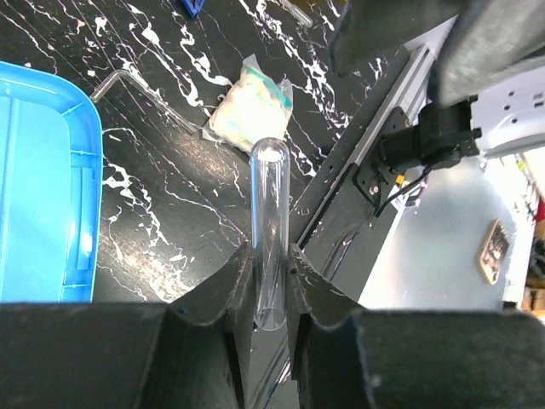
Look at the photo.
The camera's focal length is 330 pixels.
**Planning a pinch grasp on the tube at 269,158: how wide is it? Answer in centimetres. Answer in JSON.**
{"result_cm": 1.2}

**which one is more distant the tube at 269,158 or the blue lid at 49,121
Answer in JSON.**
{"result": "blue lid"}

